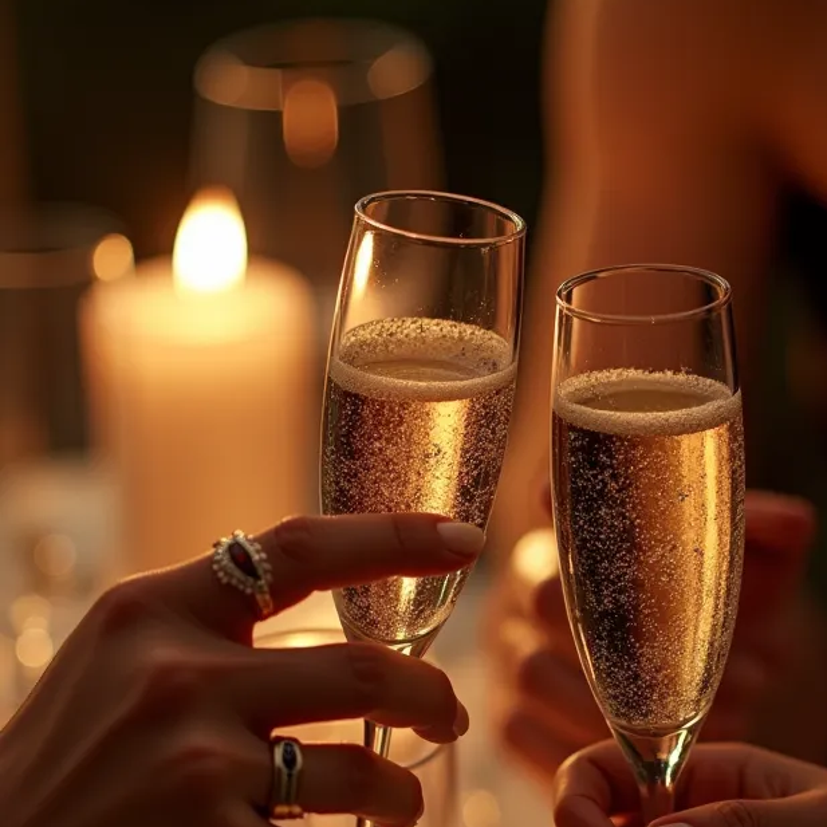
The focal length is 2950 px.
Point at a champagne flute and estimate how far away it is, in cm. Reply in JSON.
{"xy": [650, 657], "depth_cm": 67.3}
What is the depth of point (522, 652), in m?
0.92
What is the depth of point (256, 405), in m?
1.05
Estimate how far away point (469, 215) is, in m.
0.68
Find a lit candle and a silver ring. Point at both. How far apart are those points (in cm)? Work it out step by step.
Lit candle: pixel (203, 386), depth: about 103.4 cm
Silver ring: pixel (244, 568), depth: about 64.4 cm
Difference in the image plane: about 8.6 cm
Depth difference = 103.4 - 64.4 = 39.0 cm
Total distance = sqrt(difference in the image plane^2 + depth difference^2) = sqrt(8.6^2 + 39.0^2) = 39.9 cm
